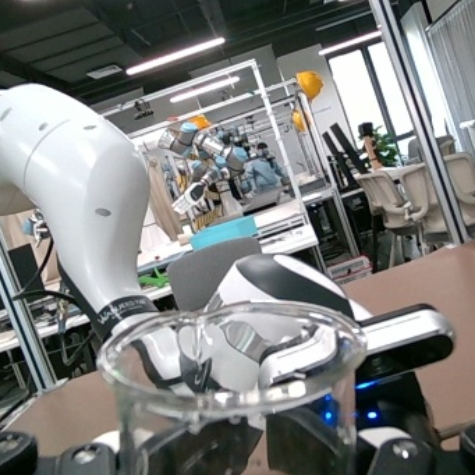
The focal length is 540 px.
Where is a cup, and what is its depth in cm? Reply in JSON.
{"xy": [234, 394], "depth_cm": 9.9}
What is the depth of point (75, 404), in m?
1.200
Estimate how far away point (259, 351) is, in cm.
13.6
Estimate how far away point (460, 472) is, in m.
0.103
